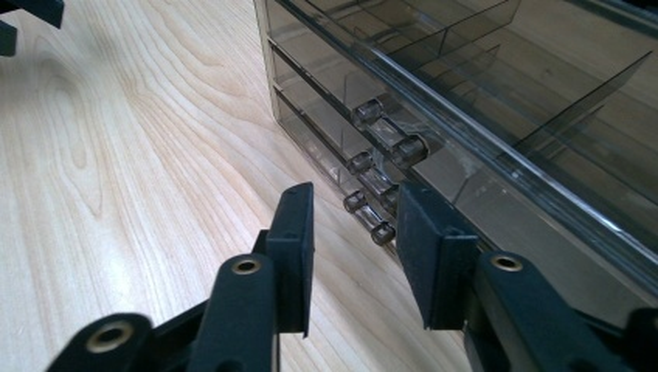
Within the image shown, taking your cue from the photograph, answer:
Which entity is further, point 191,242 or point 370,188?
point 191,242

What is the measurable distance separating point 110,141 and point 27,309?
0.401 feet

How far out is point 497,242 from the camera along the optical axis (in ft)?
0.385

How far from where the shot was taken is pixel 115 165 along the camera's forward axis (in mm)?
239

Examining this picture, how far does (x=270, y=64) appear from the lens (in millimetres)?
215

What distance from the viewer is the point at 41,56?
31.4cm

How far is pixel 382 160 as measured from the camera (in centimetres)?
15.9

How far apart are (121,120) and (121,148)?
0.031 metres

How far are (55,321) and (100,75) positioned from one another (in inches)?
8.51

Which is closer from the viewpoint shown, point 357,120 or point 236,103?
point 357,120

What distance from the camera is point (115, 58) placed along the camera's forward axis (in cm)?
31.2

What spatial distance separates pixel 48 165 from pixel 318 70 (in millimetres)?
212

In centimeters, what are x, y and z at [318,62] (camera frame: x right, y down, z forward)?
(-0.5, -6.2, 16.9)

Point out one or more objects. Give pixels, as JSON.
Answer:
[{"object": "box", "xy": [467, 101]}]

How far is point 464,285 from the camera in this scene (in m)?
0.075

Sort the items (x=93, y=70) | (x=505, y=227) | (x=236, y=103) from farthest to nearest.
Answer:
(x=93, y=70), (x=236, y=103), (x=505, y=227)

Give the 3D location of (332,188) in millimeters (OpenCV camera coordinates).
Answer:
(3, 2, 225)

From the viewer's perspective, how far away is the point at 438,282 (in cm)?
7.5
